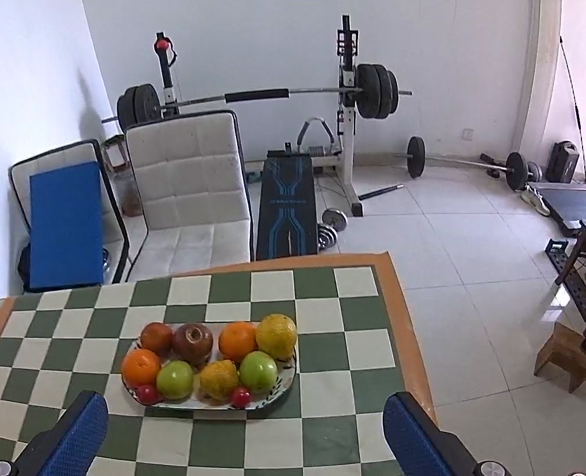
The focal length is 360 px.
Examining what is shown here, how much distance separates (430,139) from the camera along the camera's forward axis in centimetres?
245.3

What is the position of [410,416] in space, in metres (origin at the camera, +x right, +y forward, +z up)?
(0.037, 0.094, -0.052)

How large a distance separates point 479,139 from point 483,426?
7.015 feet

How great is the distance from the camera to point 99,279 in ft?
3.478

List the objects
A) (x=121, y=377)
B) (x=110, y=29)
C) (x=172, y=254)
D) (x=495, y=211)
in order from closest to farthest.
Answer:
(x=121, y=377)
(x=172, y=254)
(x=110, y=29)
(x=495, y=211)

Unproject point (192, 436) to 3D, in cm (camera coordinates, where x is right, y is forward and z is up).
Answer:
(-13.7, 43.5, -27.9)

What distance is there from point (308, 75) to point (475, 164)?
1.415m

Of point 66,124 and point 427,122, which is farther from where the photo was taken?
point 427,122

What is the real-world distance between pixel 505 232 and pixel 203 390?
2101 mm

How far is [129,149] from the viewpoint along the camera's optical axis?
3.704 ft

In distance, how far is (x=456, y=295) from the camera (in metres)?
1.578

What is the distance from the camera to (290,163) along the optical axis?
209.3cm

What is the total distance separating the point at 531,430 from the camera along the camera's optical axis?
1.029 m

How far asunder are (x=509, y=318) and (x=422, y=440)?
1.732 m

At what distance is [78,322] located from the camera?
59.4 cm

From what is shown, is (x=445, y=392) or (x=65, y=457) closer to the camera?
(x=65, y=457)

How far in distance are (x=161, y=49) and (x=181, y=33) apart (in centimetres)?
32.7

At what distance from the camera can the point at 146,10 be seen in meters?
1.709

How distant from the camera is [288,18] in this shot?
187.0cm

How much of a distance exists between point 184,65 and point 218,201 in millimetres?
1245

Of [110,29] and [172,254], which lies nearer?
[172,254]

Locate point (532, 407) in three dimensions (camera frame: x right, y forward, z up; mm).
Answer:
(1019, 1108, -625)

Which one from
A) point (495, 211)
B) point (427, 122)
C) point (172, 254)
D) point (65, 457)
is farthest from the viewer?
point (427, 122)
